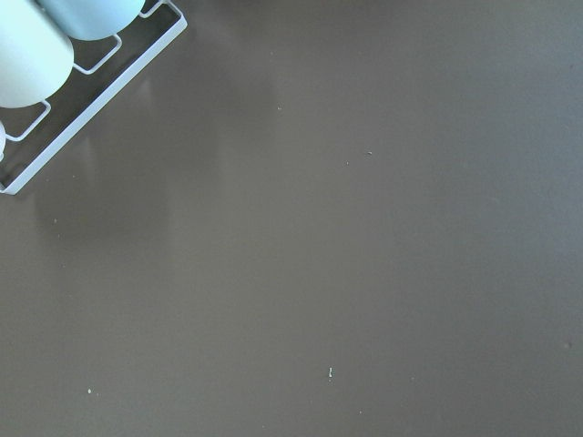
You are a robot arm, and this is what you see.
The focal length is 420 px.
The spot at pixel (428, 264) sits 367 millimetres from the camera.
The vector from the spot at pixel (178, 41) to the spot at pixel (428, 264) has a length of 303 millimetres.
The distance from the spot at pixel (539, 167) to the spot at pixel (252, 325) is 287 millimetres.
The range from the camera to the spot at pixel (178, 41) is 390 millimetres.
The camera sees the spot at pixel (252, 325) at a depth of 367 millimetres.
